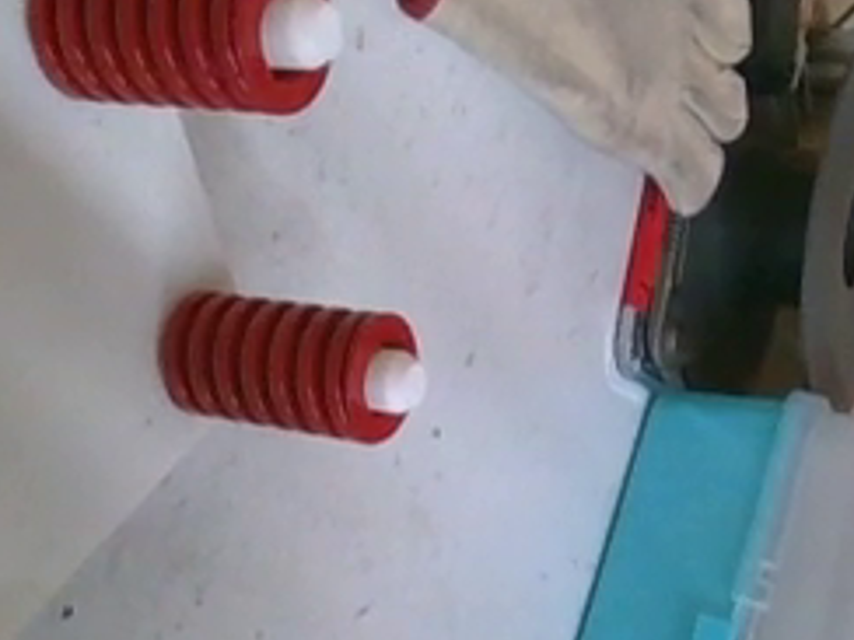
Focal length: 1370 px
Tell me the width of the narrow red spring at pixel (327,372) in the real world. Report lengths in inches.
1.1
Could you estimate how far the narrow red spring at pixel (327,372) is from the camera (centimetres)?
29.7
